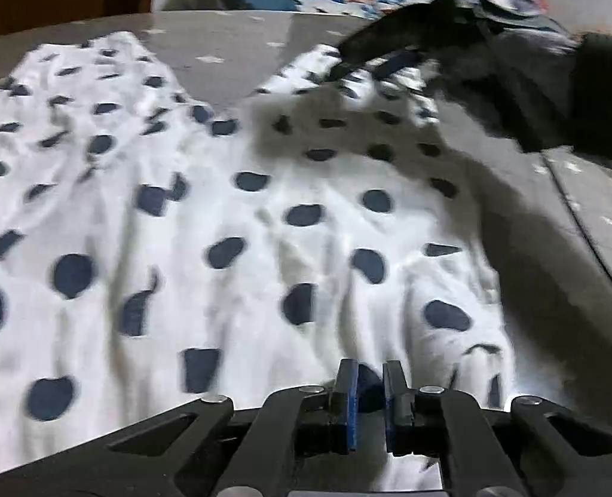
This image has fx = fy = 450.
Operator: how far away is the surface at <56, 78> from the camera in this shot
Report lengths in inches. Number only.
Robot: 13.2
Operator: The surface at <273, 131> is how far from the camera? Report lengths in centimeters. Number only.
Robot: 30.7
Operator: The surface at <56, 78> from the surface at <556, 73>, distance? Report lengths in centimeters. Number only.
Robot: 39.9
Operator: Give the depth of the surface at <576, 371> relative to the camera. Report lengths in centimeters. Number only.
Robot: 19.3
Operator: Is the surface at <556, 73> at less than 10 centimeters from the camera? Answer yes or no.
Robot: no
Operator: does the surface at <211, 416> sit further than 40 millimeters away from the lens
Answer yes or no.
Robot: yes
